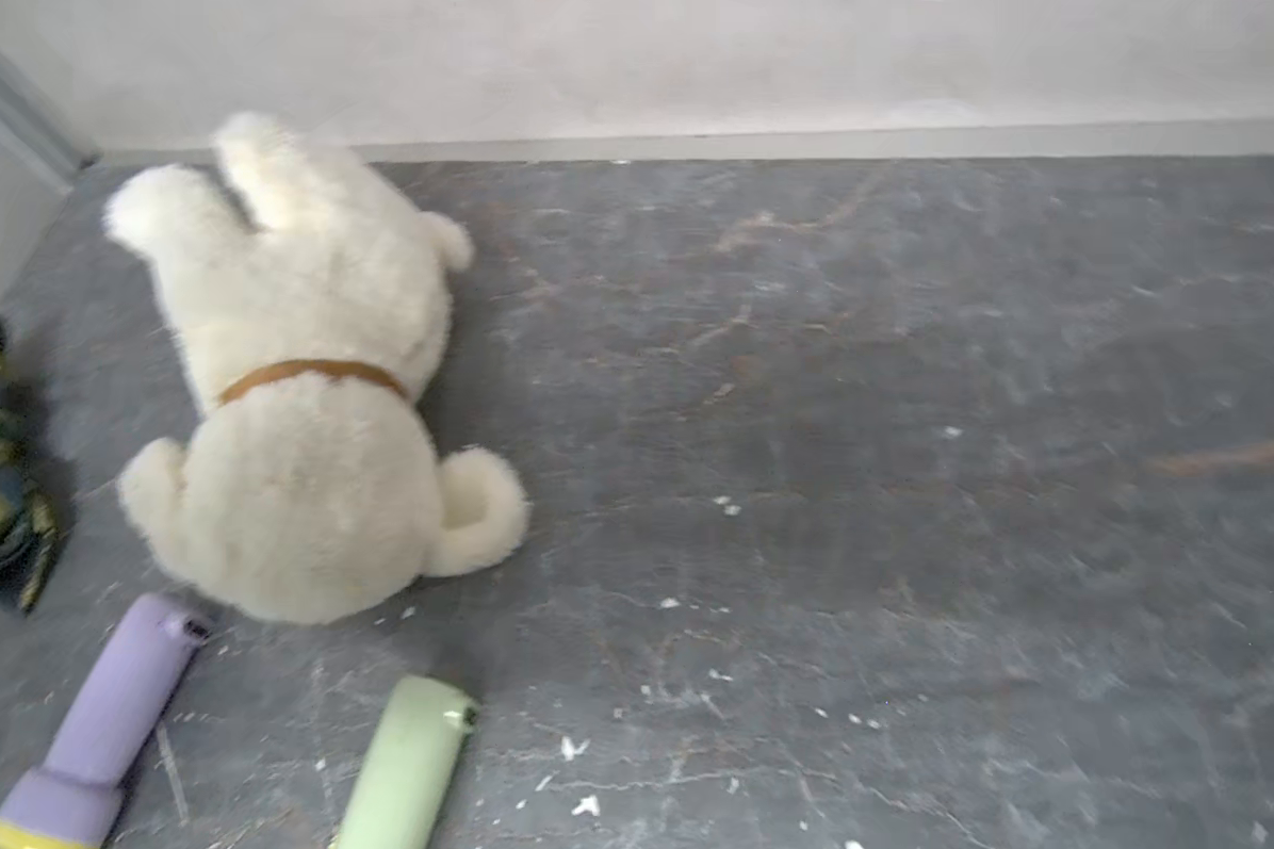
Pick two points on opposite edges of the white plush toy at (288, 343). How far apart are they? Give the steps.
Real size ≈ 23.6 cm
Endpoints: (239, 116), (348, 613)
Size in the image = √((348 - 239)² + (613 - 116)²) = 509 px
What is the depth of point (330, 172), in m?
0.360
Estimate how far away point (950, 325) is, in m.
0.350
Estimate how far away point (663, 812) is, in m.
0.297
